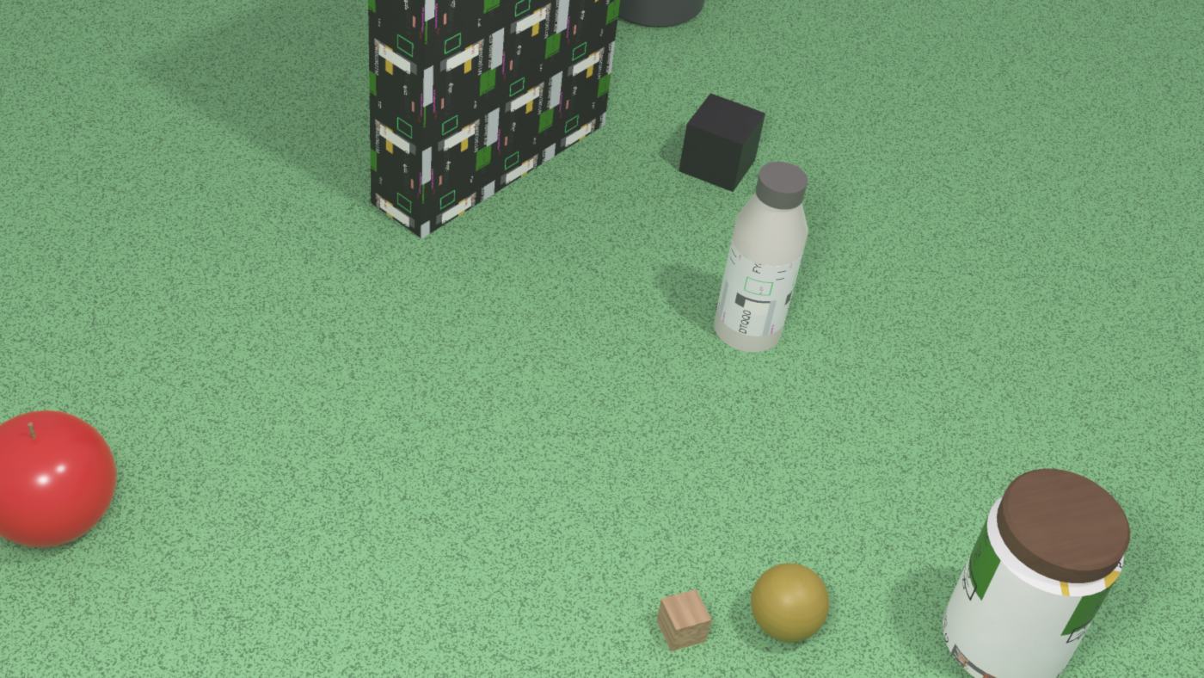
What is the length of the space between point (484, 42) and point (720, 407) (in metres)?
0.28

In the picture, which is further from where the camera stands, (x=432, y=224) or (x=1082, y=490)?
(x=432, y=224)

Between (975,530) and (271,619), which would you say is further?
(975,530)

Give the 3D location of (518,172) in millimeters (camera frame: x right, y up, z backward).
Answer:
(-60, 120, -1082)

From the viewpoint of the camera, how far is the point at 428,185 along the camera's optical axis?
1.00 meters

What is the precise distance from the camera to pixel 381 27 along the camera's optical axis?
0.94 m

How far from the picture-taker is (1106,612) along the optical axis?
0.87m

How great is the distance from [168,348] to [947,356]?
505mm

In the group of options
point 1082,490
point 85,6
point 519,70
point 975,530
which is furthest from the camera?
point 85,6

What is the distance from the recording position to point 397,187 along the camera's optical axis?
1020mm

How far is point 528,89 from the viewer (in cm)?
103.4

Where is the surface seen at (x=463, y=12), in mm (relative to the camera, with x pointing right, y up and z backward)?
(-86, 202, -932)

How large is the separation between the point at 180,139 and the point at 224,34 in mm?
134

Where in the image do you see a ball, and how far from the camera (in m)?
(789, 602), 0.802 m

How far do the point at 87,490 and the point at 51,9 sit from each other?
0.53 meters

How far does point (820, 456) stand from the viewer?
92.9 centimetres

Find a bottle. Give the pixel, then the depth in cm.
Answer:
[764, 261], 93.0 cm

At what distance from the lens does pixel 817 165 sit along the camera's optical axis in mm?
1134

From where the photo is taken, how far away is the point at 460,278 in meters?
1.01
